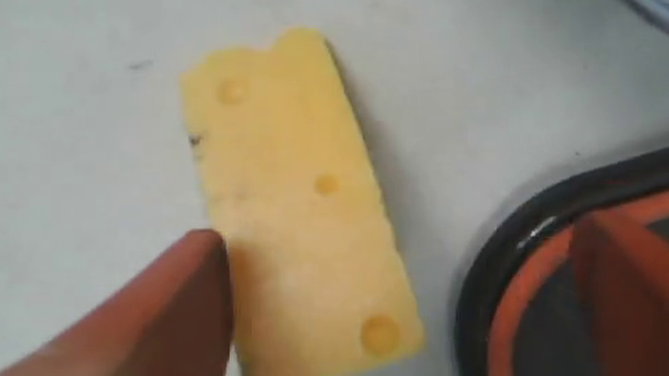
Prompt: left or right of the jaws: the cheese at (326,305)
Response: left

